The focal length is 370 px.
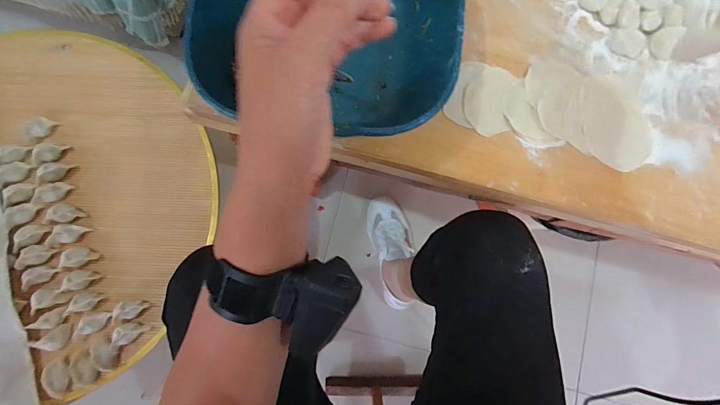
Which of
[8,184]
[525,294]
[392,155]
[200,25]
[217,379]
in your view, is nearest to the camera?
[217,379]

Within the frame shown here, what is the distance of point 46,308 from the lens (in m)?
0.467

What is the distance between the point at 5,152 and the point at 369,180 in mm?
624

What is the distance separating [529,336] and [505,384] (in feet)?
0.196

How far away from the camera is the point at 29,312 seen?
0.469m

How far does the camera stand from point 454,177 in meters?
0.363

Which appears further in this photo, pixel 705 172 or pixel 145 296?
pixel 145 296

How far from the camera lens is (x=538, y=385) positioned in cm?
41.2

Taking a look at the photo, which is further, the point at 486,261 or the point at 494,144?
the point at 486,261

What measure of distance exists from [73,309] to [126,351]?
86 mm

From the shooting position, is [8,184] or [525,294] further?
[8,184]

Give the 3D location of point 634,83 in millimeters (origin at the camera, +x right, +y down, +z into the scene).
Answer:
(274, -119, 385)

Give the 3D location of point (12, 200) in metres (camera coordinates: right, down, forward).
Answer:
(-0.468, -0.002, 0.480)

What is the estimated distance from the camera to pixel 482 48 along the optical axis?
1.261 ft

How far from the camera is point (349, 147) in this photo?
1.196 feet

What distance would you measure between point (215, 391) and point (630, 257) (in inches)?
36.66

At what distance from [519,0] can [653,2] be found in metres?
0.125

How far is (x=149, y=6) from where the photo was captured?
2.209 ft

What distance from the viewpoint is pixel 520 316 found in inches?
16.89

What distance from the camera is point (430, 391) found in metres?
0.463

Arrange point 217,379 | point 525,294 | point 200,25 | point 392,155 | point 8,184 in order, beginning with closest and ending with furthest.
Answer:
point 217,379 < point 200,25 < point 392,155 < point 525,294 < point 8,184

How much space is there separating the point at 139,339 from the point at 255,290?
38.1 cm

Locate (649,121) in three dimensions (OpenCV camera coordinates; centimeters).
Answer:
(28.2, -7.9, 37.8)
